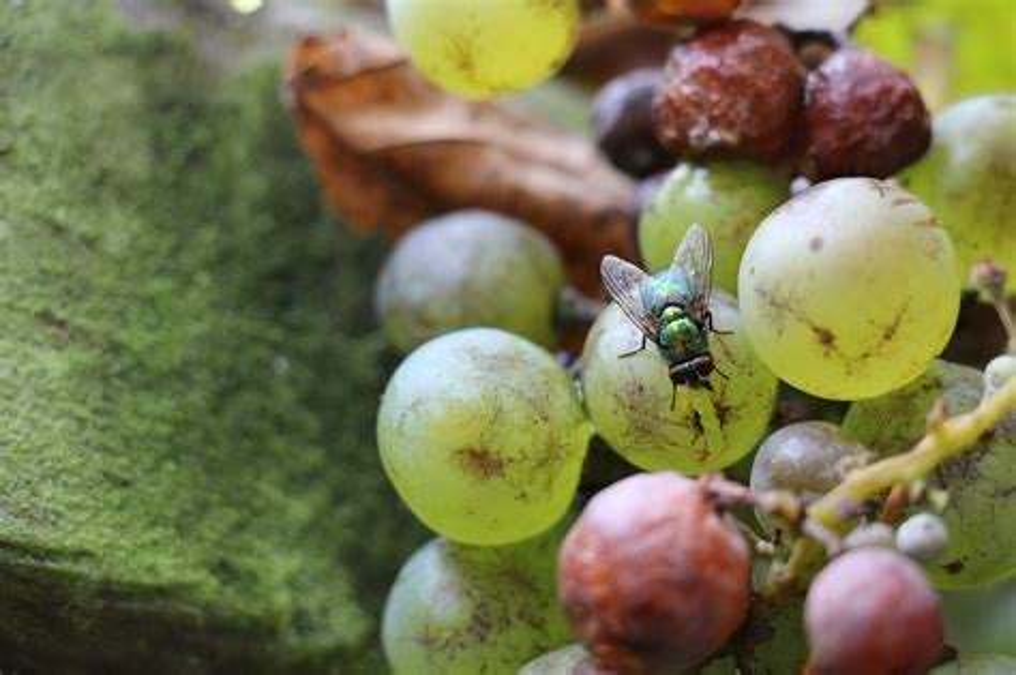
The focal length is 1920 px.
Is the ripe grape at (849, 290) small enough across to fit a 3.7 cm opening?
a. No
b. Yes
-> b. Yes
